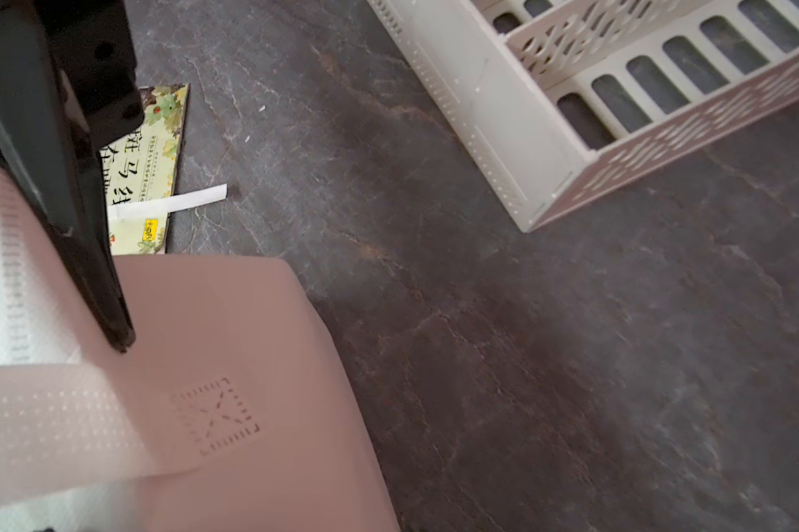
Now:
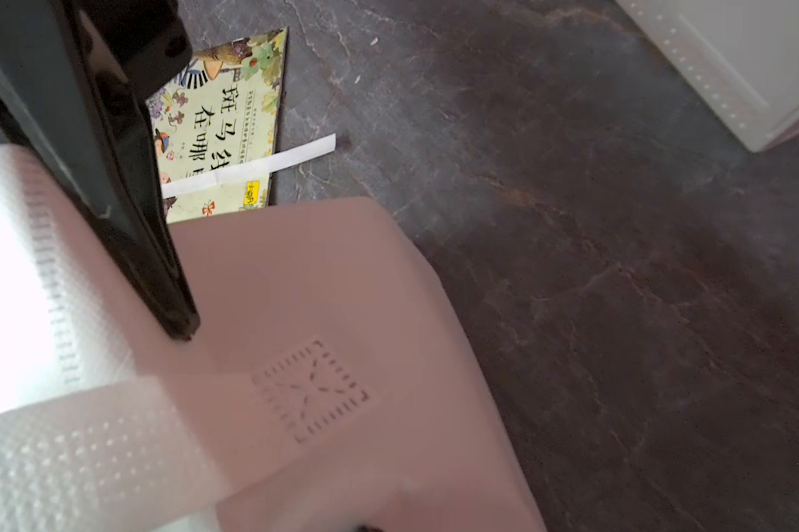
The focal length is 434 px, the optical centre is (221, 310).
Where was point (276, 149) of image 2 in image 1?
[174, 191]
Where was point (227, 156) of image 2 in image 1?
[129, 193]
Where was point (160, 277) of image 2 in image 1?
moved
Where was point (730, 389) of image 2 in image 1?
[510, 411]
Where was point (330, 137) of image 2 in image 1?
[222, 186]
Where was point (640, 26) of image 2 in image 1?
[454, 128]
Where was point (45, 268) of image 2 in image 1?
moved
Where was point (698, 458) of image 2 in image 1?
[491, 466]
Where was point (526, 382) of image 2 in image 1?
[373, 406]
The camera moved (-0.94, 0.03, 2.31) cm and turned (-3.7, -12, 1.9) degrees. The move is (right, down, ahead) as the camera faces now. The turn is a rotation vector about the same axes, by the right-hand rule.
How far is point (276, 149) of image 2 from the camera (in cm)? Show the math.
Same point in image 1: (174, 191)
Lens distortion: small, but non-square pixels can throw off triangulation
Depth ≈ 36.0 cm
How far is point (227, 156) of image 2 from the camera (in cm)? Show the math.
Same point in image 1: (129, 193)
Lens distortion: small, but non-square pixels can throw off triangulation
Depth ≈ 37.6 cm
